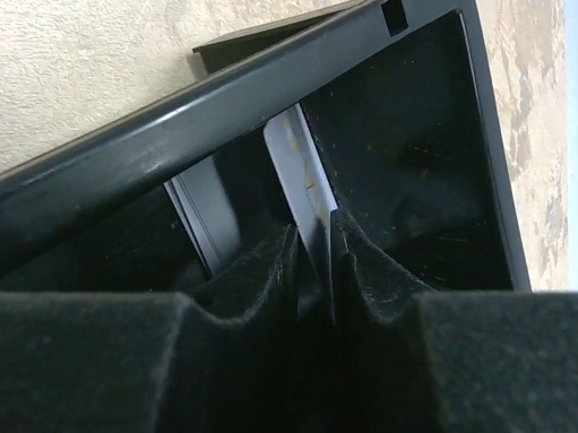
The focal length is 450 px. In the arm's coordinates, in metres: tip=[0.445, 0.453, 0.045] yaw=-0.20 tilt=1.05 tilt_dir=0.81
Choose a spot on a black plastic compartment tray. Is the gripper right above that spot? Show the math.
Black plastic compartment tray: pixel (25, 210)
Spot straight below the gripper: (267, 206)
Error right in the image: about -0.090 m
Error up in the image: about 0.017 m
Image right, in the arm's axes = (cos(yaw), sin(yaw)) = (cos(-0.20), sin(-0.20)) = (0.980, -0.199)
Image up, in the arm's axes = (-sin(yaw), cos(yaw)) = (0.199, 0.980)
Move = error right * image right + error up * image up = -0.090 * (0.980, -0.199) + 0.017 * (0.199, 0.980) = (-0.085, 0.035) m
Goal = tip + move = (0.445, 0.453) + (-0.085, 0.035) = (0.360, 0.488) m
Distance to move = sqrt((-0.085)^2 + 0.035^2) = 0.092 m
Lined up (within 0.02 m)? 0.092 >= 0.02, so no
